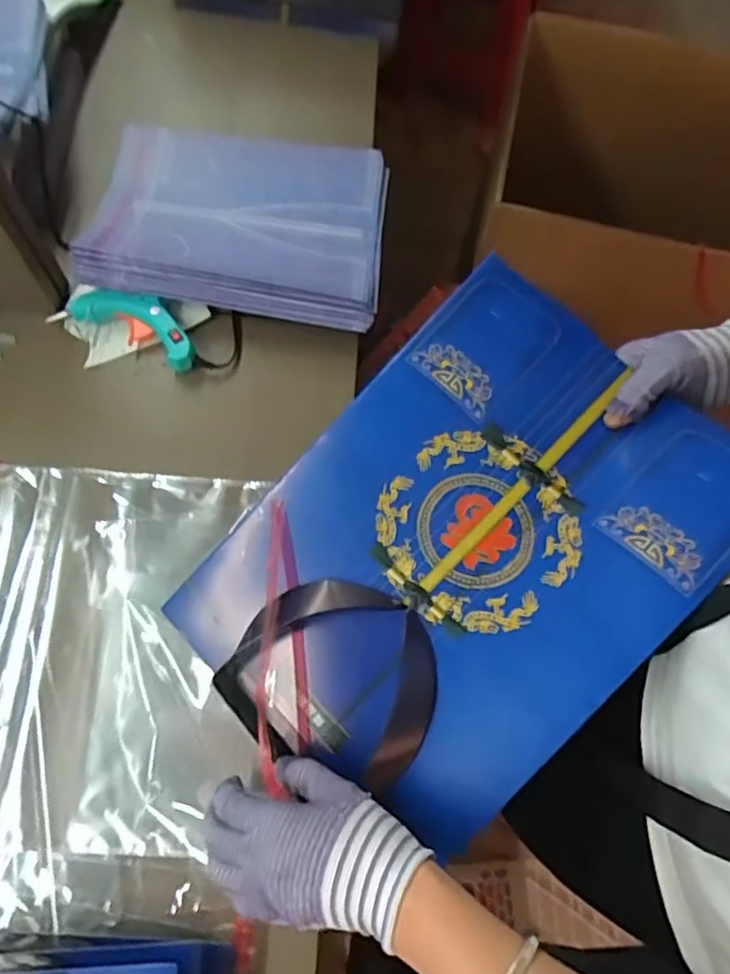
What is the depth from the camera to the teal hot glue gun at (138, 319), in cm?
61.5
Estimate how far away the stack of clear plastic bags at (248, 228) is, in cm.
66.0
